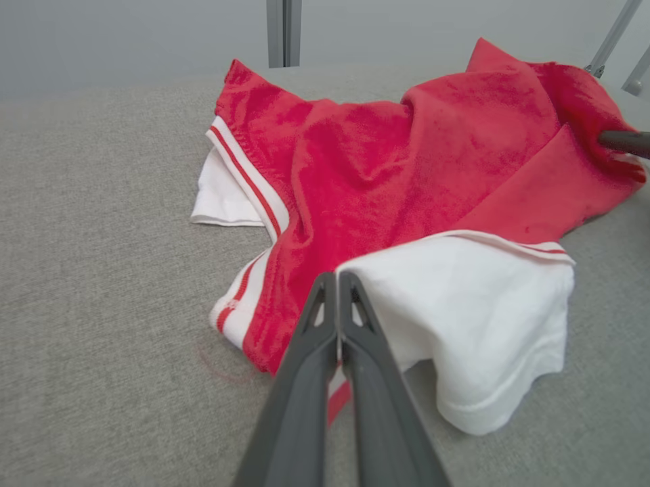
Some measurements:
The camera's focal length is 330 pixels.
If I'm looking through this camera, how far away is the white sleeve @ column 488, row 318?
[1] 188 mm
[2] 125 mm
[3] 83 mm
-> [2]
Let me know the depth of pixel column 536, row 131.
[1] 264 mm
[2] 121 mm
[3] 56 mm
-> [1]
Let me know the depth of pixel column 535, row 177.
[1] 226 mm
[2] 484 mm
-> [1]
Please compare pixel column 88, row 23 and pixel column 510, row 261 and say which is nearer to the camera.
[1] pixel column 88, row 23
[2] pixel column 510, row 261
-> [2]
Guess how far pixel column 403, row 154 is from the lens.
[1] 202 mm
[2] 103 mm
[3] 776 mm
[4] 396 mm
-> [1]
Give me the depth of pixel column 535, row 344.
[1] 333 mm
[2] 212 mm
[3] 86 mm
[4] 135 mm
-> [4]
distance camera pixel column 2, row 128
[1] 243 mm
[2] 122 mm
-> [1]
Next, the distance between pixel column 403, row 154 and the white sleeve @ column 488, row 318.
[1] 30 mm
[2] 16 mm
[3] 59 mm
[4] 115 mm
-> [4]
